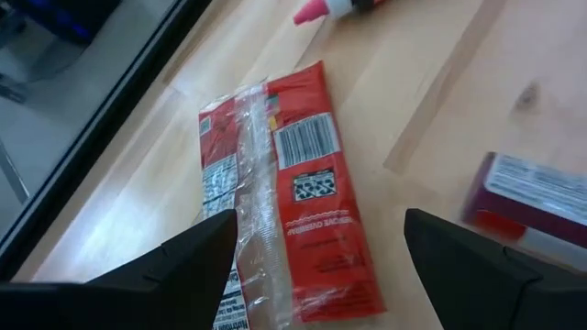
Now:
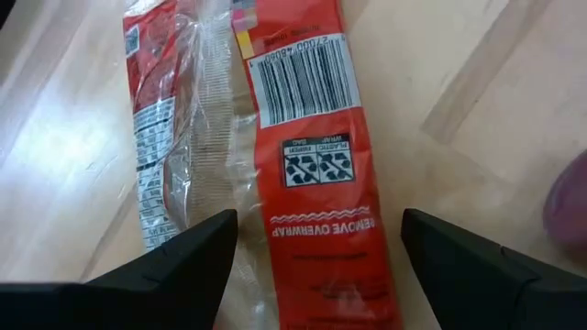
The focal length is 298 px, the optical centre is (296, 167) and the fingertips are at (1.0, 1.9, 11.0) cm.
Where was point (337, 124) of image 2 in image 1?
[325, 163]
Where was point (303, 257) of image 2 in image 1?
[306, 243]
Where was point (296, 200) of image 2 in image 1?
[301, 209]
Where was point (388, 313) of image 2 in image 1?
[366, 278]
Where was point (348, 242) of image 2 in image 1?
[333, 230]
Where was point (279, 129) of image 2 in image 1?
[291, 169]
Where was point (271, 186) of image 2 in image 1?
[286, 202]
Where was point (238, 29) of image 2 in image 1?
[268, 115]
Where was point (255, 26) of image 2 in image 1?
[278, 112]
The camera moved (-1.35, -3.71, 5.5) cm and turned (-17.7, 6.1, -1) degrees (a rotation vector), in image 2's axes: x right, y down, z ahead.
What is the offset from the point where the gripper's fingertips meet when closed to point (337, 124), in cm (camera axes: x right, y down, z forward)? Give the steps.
Same point in image 1: (325, 163)
Lens distortion: small
With the camera's turn undone = (325, 163) rotated by (17.7, -6.1, 1) degrees = (295, 68)
Parallax in y = 68 - 124 = -56 px
Pixels from centre = 68 - 167 = -99 px
Depth = (focal length × move down - pixels from centre × move ahead) / parallax = (298 × (-3.71) - (-99) × 5.5) / (-56) = (-1105.58 - (-544.5)) / (-56) = -561.08 / (-56) = 10.0 cm
Right of the camera = (x - centre x) × depth / focal length = (337 - 296) × 10.0 / 298 = 1.4 cm
Down from the camera = (y - centre y) × depth / focal length = (124 - 167) × 10.0 / 298 = -1.4 cm
Offset = (right, down, depth) - fingertips = (1.4, -1.4, 10.0) - (1.0, 1.9, 11.0) = (0.4, -3.3, -1.0) cm
Would the fingertips close on that exact spot? no
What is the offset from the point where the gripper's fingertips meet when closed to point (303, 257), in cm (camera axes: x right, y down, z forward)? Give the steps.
Same point in image 1: (306, 243)
Lens distortion: small
With the camera's turn undone = (306, 243) rotated by (17.7, -6.1, 1) degrees = (274, 149)
Parallax in y = 149 - 257 = -108 px
Pixels from centre = 149 - 167 = -18 px
Depth = (focal length × move down - pixels from centre × move ahead) / parallax = (298 × (-3.71) - (-18) × 5.5) / (-108) = (-1105.58 - (-99)) / (-108) = -1006.58 / (-108) = 9.3 cm
Right of the camera = (x - centre x) × depth / focal length = (303 - 296) × 9.3 / 298 = 0.2 cm
Down from the camera = (y - centre y) × depth / focal length = (257 - 167) × 9.3 / 298 = 2.8 cm
Offset = (right, down, depth) - fingertips = (0.2, 2.8, 9.3) - (1.0, 1.9, 11.0) = (-0.8, 0.9, -1.7) cm
Would the fingertips close on that exact spot? yes
